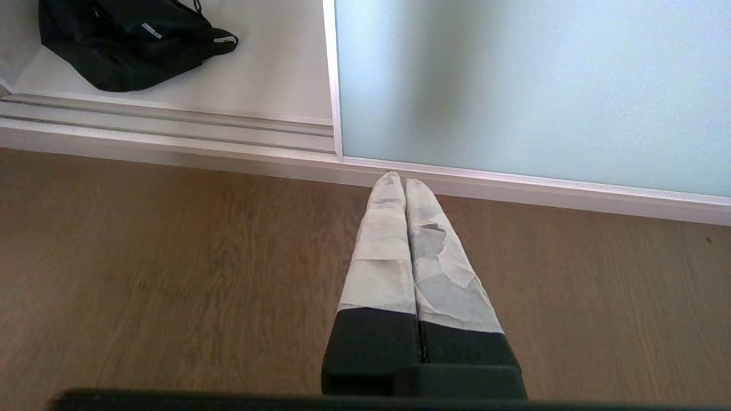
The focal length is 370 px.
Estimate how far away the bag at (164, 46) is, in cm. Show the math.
Physical span ≈ 40.3 cm
Edges: (44, 46), (236, 46)
Apparent span = 236 - 44 = 192 px
Distance from the camera = focal length * physical span / apparent span = 370 * 40.3 / 192 = 77.7 cm
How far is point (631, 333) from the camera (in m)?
0.714
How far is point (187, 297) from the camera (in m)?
0.696
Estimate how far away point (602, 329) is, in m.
0.715
